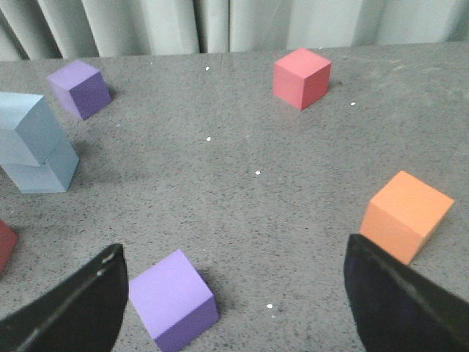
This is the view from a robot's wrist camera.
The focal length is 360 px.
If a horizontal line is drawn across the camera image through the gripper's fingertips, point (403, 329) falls below it.
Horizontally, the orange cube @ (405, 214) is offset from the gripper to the right.
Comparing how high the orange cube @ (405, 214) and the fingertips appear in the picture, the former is higher.
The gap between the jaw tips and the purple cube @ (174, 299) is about 22.4 centimeters.
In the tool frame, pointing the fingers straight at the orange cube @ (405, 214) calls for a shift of 16.6 centimeters to the right and 9.8 centimeters down.
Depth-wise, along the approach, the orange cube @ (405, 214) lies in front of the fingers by 22.3 centimeters.
